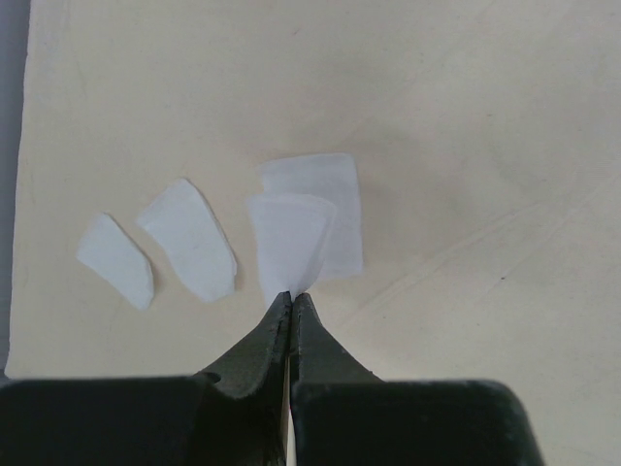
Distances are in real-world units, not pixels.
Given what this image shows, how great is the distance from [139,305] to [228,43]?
19.5cm

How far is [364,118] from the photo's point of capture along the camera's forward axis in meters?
0.181

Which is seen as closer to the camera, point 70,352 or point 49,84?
point 49,84

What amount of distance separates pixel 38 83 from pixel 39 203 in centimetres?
8.8

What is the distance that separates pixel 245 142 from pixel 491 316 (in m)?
0.159

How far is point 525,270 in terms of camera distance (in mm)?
181

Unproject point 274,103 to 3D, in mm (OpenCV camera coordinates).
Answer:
(-22, -68, 193)

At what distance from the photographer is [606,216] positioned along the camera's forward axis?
161 mm

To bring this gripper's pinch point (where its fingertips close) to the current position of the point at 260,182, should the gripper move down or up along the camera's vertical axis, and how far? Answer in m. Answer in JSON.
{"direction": "up", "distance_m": 0.055}

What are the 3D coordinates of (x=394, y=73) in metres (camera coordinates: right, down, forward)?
(0.035, -0.073, 0.169)

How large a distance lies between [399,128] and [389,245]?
60 millimetres

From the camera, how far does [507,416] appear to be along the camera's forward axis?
1.26 inches

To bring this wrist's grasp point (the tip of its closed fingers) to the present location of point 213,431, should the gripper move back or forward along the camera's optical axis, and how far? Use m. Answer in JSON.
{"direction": "back", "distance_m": 0.110}

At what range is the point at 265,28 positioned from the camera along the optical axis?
18.1cm

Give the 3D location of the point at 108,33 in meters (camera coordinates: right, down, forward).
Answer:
(-0.118, -0.114, 0.211)

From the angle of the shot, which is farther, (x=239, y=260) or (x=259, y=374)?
(x=239, y=260)

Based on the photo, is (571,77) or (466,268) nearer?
(571,77)

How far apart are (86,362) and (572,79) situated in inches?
15.77

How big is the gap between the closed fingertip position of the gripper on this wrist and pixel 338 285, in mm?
75

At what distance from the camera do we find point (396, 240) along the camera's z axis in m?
0.198

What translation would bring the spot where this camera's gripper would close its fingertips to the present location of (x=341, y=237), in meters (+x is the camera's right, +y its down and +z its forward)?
(0.021, -0.024, 0.059)

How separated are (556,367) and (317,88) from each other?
0.610 feet

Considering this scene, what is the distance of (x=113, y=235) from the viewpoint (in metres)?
0.263

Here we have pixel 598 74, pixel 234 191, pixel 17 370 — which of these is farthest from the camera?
pixel 17 370

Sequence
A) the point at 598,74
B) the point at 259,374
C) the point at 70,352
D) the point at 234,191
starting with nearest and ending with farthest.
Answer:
the point at 259,374 < the point at 598,74 < the point at 234,191 < the point at 70,352

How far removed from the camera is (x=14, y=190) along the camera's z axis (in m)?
0.290

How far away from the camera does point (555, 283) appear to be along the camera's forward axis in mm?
179
